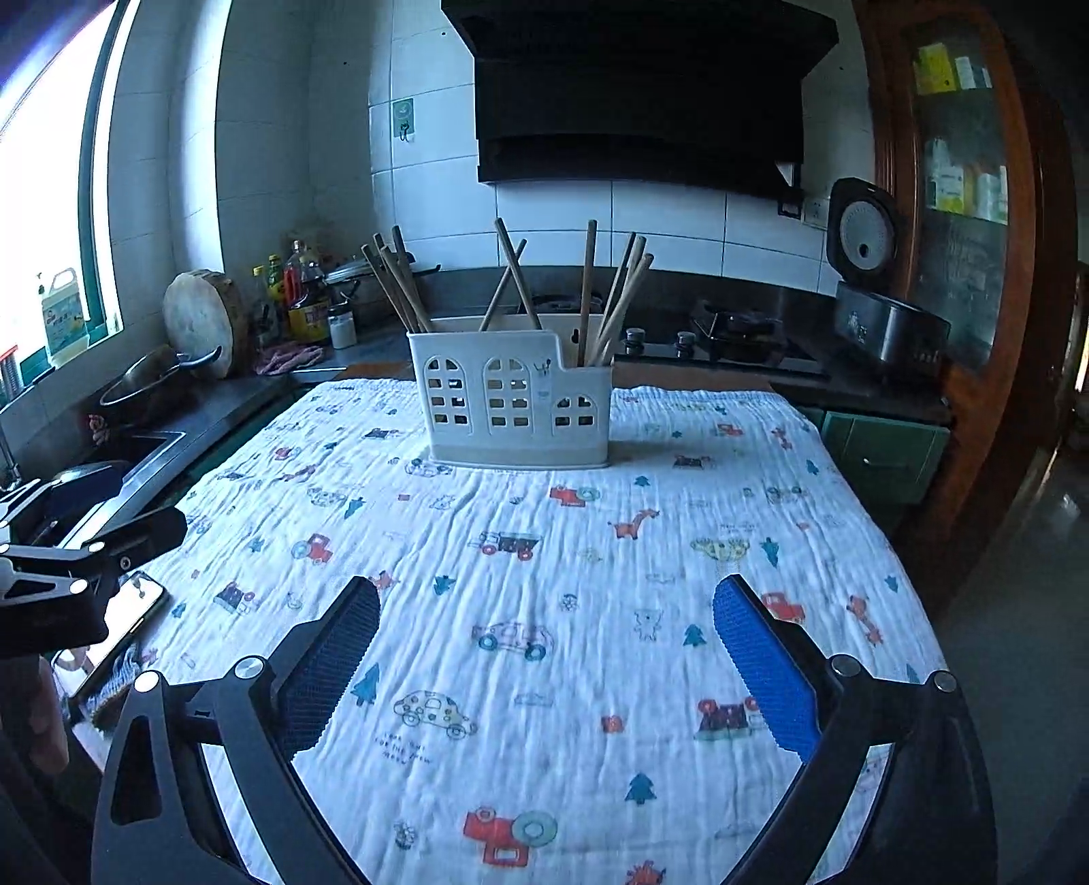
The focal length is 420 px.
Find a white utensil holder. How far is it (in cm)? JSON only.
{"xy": [504, 395], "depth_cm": 39.1}
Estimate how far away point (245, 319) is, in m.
0.768
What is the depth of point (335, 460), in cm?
46.0
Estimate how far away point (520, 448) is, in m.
0.420
